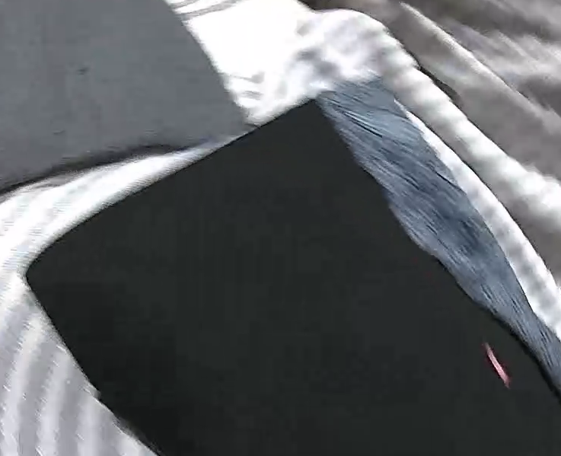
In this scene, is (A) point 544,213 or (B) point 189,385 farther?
(A) point 544,213

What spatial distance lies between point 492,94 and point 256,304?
202 mm

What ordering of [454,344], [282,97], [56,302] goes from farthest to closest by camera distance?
[282,97] → [454,344] → [56,302]

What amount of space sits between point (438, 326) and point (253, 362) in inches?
3.75

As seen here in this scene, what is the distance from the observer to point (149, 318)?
174 mm

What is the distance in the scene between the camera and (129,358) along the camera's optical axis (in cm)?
16.7

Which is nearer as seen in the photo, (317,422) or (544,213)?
(317,422)

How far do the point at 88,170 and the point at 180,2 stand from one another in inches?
6.09

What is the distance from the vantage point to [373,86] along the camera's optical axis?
0.29 metres

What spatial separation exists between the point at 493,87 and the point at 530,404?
0.19 meters

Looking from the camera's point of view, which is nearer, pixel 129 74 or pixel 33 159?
pixel 33 159

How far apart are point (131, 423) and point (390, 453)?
109 mm

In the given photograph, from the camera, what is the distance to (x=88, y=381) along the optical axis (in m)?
0.17

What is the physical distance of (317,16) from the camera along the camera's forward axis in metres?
0.29

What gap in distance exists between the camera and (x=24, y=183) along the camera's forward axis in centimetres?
18.8

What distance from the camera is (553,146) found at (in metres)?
0.26

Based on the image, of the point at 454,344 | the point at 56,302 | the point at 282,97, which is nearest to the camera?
the point at 56,302

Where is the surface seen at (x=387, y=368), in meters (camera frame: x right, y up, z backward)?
(0.047, -0.060, -0.195)

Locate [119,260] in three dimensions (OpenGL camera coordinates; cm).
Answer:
(-6.4, -1.1, -18.0)

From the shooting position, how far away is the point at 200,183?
206 millimetres

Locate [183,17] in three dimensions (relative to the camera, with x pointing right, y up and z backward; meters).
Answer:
(-0.059, 0.140, -0.282)

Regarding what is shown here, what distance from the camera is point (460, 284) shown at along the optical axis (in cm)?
23.4

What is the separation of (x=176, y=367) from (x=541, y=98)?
0.26 m
